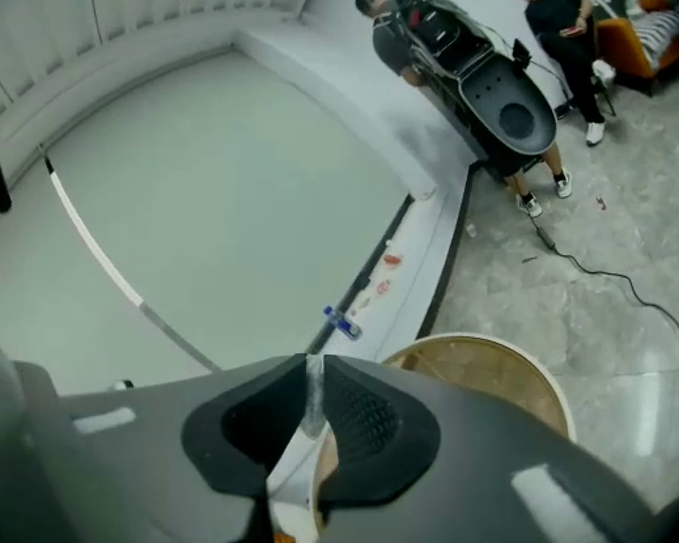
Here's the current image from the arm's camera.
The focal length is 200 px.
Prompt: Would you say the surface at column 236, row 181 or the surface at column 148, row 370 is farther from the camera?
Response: The surface at column 236, row 181.

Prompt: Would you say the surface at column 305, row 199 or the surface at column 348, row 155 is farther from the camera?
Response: The surface at column 348, row 155.

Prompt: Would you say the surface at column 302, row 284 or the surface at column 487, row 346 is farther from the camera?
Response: The surface at column 302, row 284.

